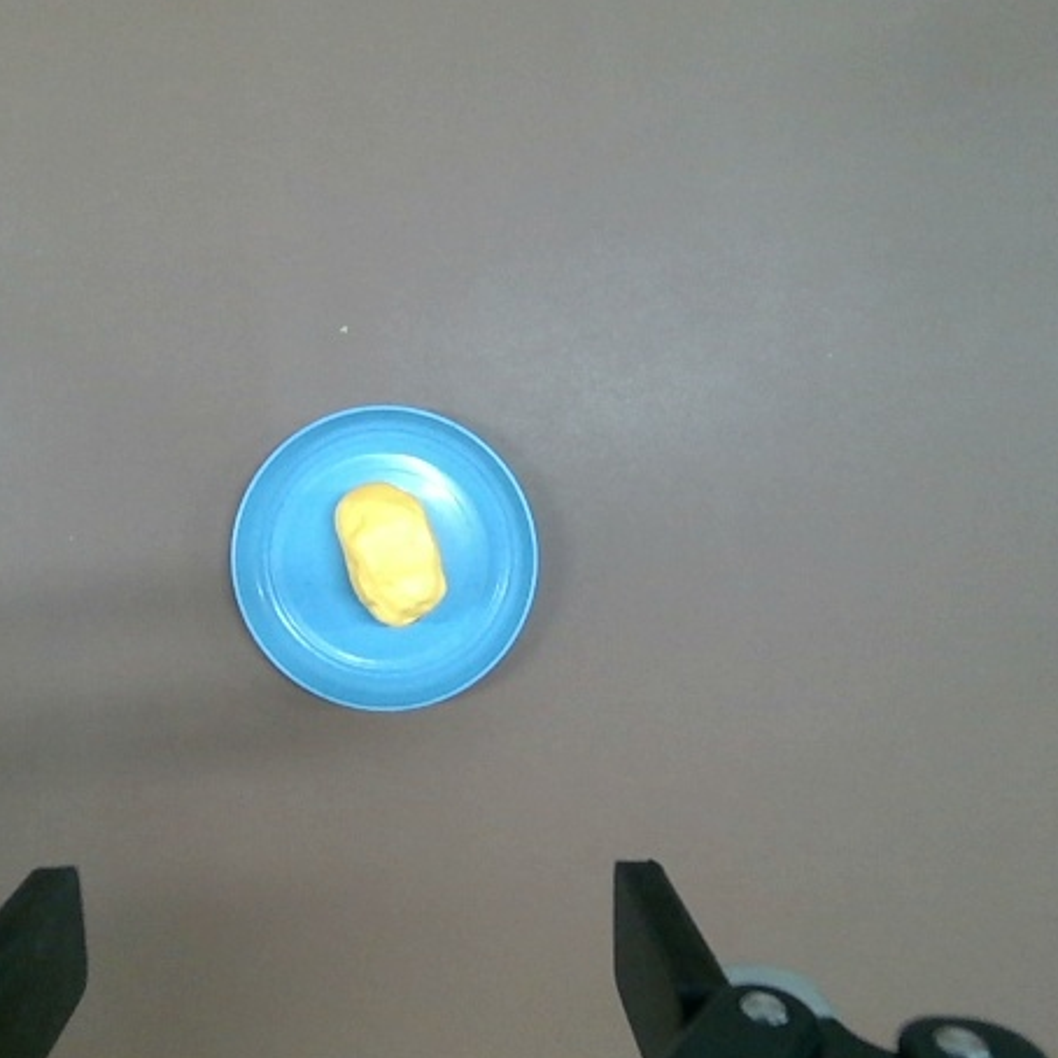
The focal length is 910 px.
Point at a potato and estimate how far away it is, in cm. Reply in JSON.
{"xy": [388, 558], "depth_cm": 54.8}
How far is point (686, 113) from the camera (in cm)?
56.1
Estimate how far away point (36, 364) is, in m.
0.598
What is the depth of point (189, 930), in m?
0.628
